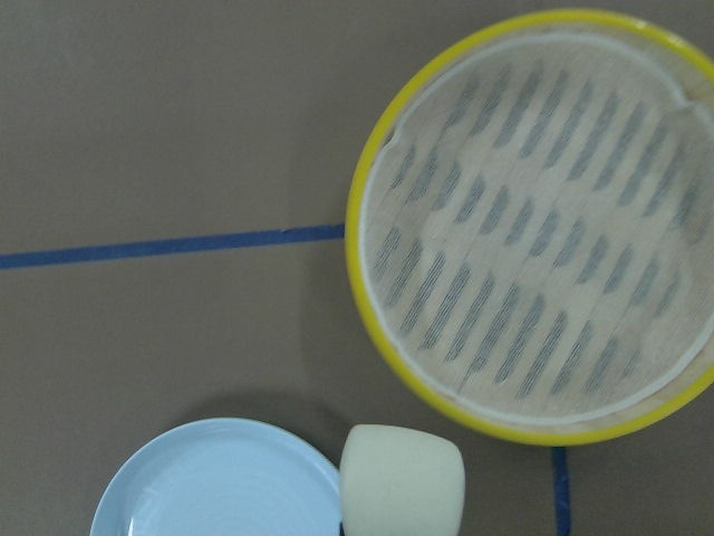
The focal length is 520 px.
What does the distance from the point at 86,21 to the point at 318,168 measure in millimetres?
190

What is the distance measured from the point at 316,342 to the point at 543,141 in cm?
18.6

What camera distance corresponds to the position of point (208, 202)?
346 millimetres

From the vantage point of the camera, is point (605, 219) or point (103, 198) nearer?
point (605, 219)

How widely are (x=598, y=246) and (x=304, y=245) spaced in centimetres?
17.9

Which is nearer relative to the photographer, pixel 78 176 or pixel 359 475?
pixel 359 475

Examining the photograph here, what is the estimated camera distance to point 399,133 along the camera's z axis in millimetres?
300

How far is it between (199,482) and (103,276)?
152 millimetres

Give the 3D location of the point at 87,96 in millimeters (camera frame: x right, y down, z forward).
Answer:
(-184, -119, 352)

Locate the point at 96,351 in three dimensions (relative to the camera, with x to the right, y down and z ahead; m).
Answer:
(-0.177, 0.054, 0.352)

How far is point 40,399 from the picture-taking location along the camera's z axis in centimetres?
35.5

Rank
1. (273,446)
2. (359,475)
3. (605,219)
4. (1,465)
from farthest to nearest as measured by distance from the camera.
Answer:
(1,465) > (273,446) > (605,219) > (359,475)

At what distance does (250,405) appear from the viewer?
0.343 meters

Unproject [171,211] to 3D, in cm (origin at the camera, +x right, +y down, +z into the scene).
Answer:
(-12.5, -4.0, 34.8)

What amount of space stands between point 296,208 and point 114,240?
0.126 m

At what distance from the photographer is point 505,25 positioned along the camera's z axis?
26.9 cm

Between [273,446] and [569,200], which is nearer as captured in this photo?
[569,200]

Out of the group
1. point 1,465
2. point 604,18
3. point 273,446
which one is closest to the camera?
point 604,18

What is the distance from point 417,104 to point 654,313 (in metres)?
0.180

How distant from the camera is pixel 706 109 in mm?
276

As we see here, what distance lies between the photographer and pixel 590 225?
30.1 cm

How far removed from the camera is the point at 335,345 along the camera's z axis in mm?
338

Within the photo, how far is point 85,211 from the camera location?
1.157ft
